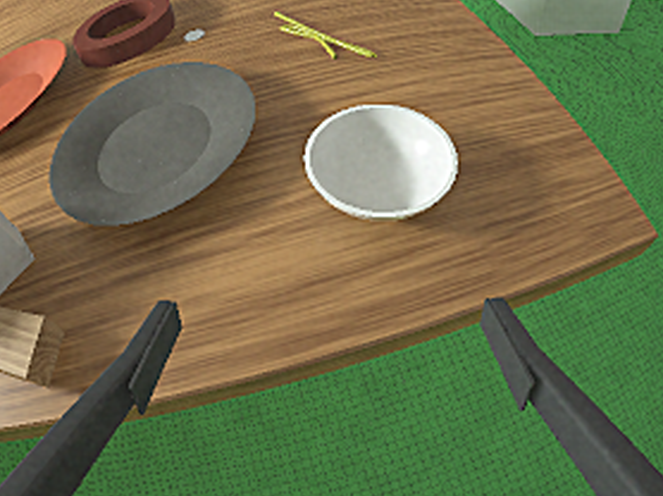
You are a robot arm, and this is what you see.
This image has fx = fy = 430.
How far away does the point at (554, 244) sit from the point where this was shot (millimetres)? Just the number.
233
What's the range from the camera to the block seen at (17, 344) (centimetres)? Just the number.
19.3
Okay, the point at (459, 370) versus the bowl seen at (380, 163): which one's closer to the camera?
bowl seen at (380, 163)
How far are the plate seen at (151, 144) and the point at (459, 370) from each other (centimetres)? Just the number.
75.7
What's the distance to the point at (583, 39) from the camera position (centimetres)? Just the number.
146.8
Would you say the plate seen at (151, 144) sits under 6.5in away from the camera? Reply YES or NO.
NO.
